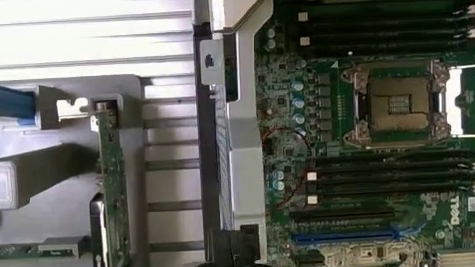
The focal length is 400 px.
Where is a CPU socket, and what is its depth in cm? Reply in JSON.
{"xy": [399, 96], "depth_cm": 34.7}
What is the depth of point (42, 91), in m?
0.330
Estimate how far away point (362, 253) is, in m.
0.356
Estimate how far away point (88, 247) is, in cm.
36.8
